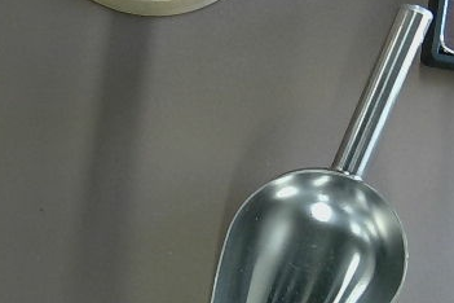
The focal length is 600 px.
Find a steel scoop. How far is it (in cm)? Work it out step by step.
Pixel: (313, 257)
Edges: (278, 178), (405, 245)
Apparent size = √((405 − 278)² + (245 − 178)²) = 144 px
True size ≈ 7.6 cm
Depth = focal length × true size / apparent size = 600 × 7.6 / 144 = 31.7 cm
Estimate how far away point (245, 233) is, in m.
0.319
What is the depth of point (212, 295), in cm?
32.5
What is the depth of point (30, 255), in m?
0.343
